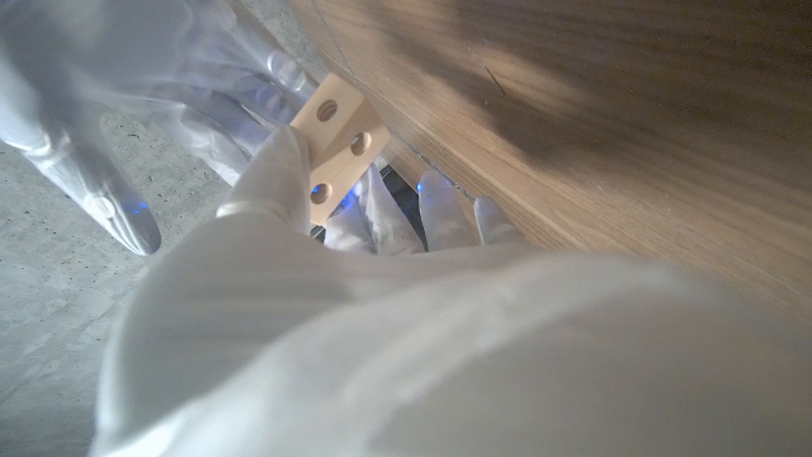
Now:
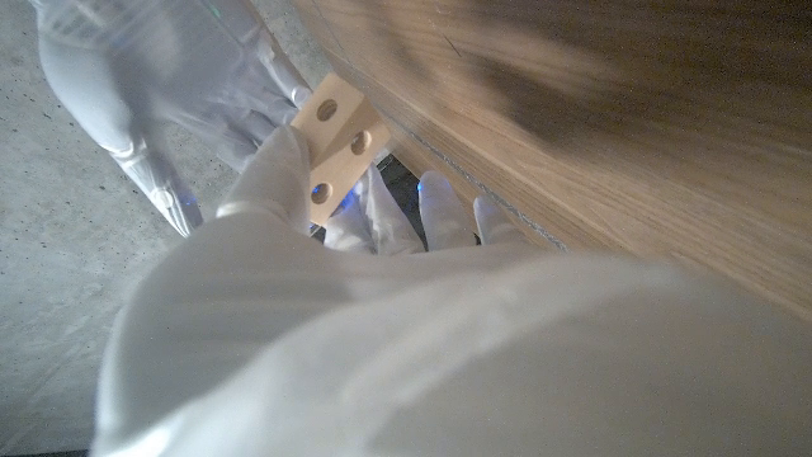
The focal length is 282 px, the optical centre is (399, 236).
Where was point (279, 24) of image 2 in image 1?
[275, 25]
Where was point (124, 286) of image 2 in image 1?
[94, 301]
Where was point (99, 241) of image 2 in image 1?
[64, 254]
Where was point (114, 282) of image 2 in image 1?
[82, 297]
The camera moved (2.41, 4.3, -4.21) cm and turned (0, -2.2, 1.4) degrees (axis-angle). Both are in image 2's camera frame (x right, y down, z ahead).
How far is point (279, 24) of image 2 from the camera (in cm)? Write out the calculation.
Match in image 1: (275, 25)
Lens distortion: small, but non-square pixels can throw off triangulation
Depth ≈ 65.7 cm
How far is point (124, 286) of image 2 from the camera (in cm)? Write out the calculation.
Match in image 1: (94, 301)
Lens distortion: small
Without the rotation = (94, 301) rotated by (0, 2.2, -1.4) degrees = (118, 305)
Disparity in y = 305 − 286 = 19 px
Pixels from centre = 305 − 236 = 69 px
Depth = (focal length × move down − pixels from centre × move ahead) / disparity = (282 × 4.3 − 69 × (-4.21)) / 19 = (1212.6 − (-290.49)) / 19 = 1503.09 / 19 = 79.1 cm
